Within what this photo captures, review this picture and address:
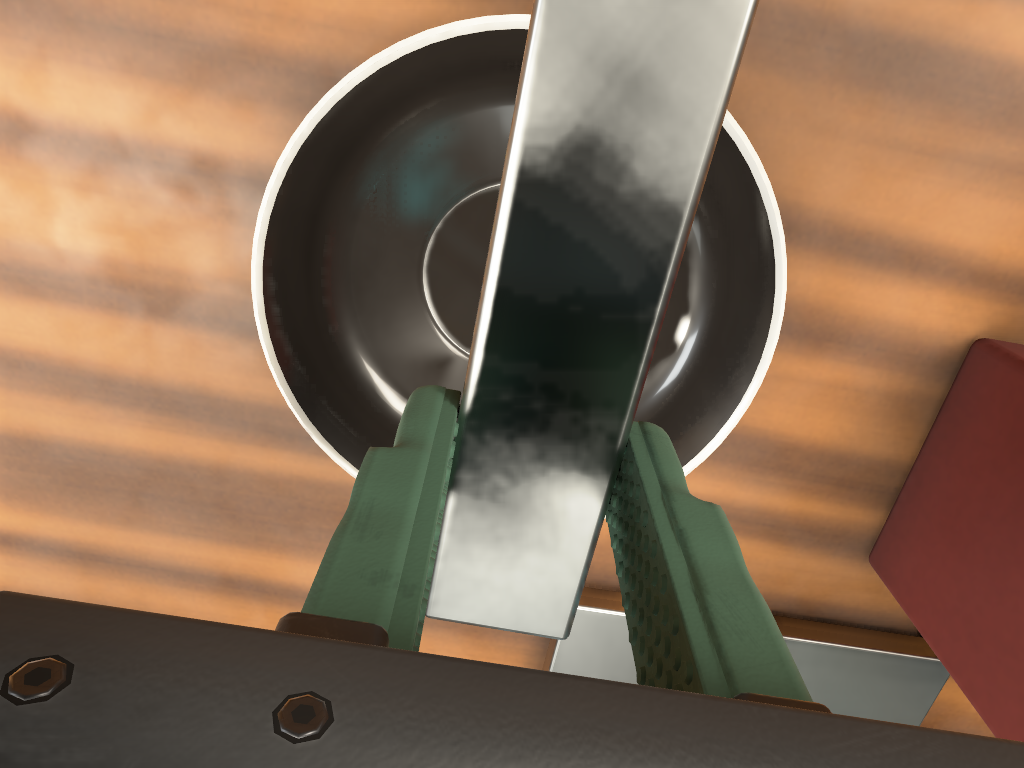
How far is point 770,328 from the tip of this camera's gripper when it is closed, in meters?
0.12

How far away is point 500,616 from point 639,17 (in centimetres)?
12.4

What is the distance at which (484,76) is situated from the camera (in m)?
0.23

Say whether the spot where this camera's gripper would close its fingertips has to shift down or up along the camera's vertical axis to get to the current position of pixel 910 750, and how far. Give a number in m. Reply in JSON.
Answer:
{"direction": "down", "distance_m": 0.021}

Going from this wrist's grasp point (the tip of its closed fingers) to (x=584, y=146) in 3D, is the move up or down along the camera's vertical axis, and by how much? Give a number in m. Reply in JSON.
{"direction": "up", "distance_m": 0.053}

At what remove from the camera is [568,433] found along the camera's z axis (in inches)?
5.42

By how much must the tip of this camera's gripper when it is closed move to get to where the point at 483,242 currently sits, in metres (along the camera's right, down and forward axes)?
(-0.016, -0.068, 0.113)

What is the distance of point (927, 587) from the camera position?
11.28 inches

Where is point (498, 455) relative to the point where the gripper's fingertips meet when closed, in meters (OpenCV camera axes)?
(-0.008, 0.002, -0.012)

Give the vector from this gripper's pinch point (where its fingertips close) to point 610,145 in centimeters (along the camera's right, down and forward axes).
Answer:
(1.2, -5.3, -3.7)

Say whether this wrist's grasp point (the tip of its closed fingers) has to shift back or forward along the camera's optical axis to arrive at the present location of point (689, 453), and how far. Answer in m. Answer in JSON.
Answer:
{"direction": "forward", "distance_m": 0.104}

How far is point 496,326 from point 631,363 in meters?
0.03

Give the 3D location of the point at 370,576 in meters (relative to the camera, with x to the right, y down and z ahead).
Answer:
(-0.018, 0.025, 0.088)

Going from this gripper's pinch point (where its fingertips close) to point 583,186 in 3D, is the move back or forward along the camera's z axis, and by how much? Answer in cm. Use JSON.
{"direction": "back", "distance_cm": 3.4}

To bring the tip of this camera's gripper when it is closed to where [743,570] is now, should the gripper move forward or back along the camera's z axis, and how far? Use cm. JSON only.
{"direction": "back", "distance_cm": 4.6}

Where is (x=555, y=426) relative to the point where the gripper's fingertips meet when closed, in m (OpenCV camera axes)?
(0.004, -0.005, -0.015)

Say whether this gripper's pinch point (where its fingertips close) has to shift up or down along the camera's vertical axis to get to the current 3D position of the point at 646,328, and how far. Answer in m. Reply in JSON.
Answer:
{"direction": "up", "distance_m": 0.024}

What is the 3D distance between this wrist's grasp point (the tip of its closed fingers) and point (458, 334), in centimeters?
13.6

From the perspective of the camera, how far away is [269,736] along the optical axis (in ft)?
0.17

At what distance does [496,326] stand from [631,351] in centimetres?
2.6
